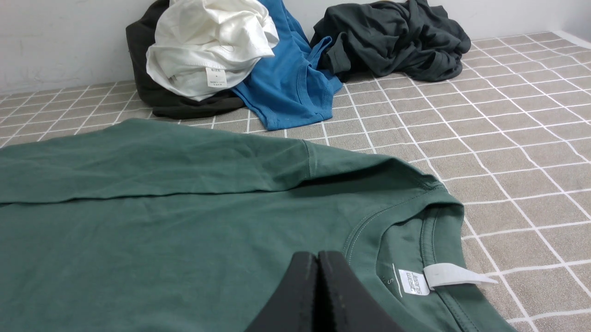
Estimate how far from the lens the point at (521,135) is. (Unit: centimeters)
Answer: 45.8
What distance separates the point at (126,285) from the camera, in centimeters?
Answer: 32.9
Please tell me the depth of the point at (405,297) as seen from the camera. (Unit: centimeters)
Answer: 28.7
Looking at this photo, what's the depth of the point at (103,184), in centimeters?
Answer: 45.6
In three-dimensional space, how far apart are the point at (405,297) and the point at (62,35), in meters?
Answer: 0.717
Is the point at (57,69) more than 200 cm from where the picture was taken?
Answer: Nope
